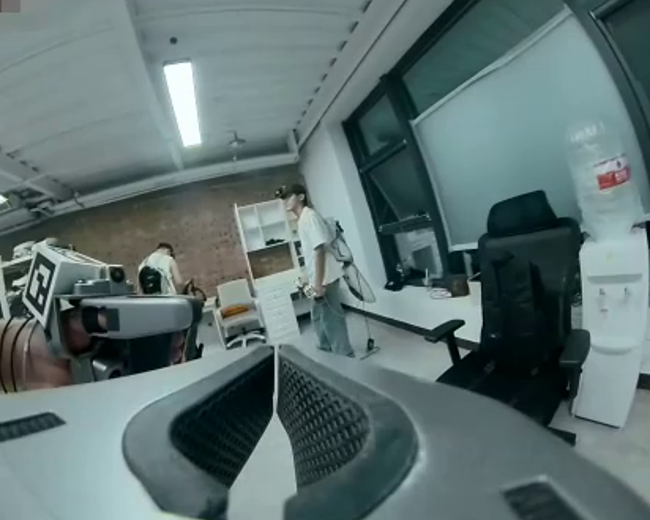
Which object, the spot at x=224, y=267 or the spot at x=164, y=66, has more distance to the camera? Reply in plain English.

Farther: the spot at x=224, y=267

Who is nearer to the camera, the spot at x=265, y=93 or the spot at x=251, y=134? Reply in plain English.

The nearer one is the spot at x=265, y=93.

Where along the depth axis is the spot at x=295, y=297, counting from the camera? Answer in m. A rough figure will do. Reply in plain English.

The spot at x=295, y=297 sits about 3.4 meters away.

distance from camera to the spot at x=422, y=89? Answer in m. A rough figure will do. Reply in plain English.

Maybe 1.9 meters.

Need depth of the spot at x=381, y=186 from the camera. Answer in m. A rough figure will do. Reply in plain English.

Maybe 2.9 meters.

